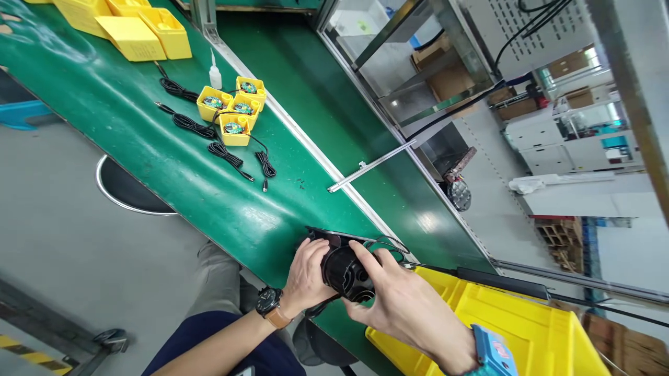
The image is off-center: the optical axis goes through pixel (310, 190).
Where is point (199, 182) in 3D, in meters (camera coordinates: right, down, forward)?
(-0.253, -0.023, 0.373)

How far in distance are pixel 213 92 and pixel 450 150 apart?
1500mm

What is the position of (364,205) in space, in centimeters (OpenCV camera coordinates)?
(19.0, 7.4, 57.3)

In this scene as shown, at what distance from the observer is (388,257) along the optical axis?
0.790 ft

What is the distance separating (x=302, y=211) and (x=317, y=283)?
9.35 inches

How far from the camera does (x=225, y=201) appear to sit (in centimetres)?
39.0

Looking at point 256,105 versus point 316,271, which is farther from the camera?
point 256,105

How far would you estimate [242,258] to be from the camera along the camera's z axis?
1.272 ft

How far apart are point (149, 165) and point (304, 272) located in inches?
16.44

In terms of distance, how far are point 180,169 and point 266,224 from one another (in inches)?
10.10

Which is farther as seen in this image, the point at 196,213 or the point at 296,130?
the point at 296,130

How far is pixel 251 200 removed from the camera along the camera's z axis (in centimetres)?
41.5

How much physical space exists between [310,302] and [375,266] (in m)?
0.154

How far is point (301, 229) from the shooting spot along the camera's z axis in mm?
458

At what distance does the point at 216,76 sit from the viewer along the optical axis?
38.9 cm

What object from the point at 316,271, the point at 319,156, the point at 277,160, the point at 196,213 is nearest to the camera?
the point at 316,271

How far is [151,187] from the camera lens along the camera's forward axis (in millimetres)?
338

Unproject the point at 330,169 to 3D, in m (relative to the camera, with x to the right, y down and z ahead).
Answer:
(0.067, -0.088, 0.535)

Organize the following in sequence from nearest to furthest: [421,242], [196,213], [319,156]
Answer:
[196,213], [319,156], [421,242]

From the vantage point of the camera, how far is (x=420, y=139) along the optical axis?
2.770 ft

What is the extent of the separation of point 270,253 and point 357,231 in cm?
29.2

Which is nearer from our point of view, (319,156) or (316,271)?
(316,271)

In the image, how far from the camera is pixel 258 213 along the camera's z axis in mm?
417
